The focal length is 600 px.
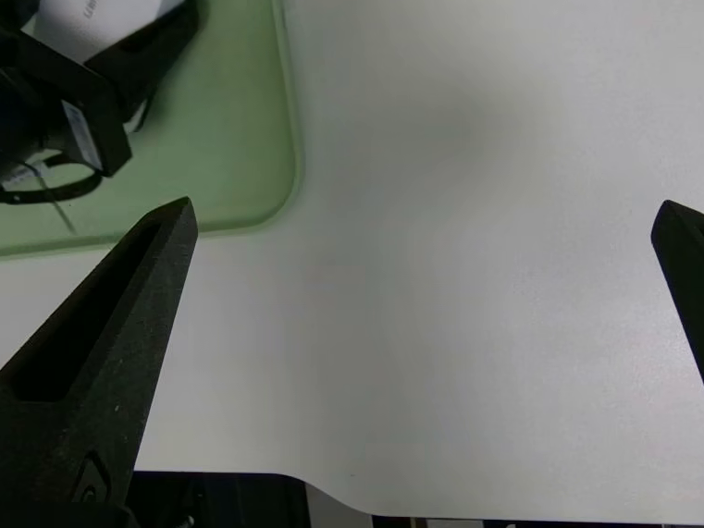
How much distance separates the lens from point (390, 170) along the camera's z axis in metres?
0.30

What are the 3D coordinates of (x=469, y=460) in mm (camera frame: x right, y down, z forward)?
(62, 104, 316)

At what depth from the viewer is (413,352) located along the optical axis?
0.32 m

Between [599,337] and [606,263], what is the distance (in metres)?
0.04

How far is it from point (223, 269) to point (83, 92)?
0.13 meters

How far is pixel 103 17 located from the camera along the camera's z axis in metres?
0.28

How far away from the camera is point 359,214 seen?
31.2cm

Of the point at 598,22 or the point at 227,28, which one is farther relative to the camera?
the point at 227,28

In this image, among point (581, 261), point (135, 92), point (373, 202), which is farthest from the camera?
point (373, 202)

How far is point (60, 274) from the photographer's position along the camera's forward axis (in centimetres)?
37.5

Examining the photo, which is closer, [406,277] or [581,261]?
[581,261]

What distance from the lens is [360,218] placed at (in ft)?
1.02

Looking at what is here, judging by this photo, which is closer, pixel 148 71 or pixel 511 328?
pixel 148 71

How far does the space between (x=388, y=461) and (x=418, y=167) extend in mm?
160

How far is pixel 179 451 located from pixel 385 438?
0.13 meters

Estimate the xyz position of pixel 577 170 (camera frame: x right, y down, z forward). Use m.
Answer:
(0.106, -0.044, 0.277)

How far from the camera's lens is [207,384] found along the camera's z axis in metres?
0.36

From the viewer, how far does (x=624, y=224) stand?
0.28 meters

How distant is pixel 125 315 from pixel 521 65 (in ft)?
0.79

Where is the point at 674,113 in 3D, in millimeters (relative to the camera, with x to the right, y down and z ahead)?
(144, -67, 261)

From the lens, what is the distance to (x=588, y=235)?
28.0cm

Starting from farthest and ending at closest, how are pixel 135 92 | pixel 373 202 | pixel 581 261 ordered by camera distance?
pixel 373 202 → pixel 581 261 → pixel 135 92

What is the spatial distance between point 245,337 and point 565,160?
0.20 m
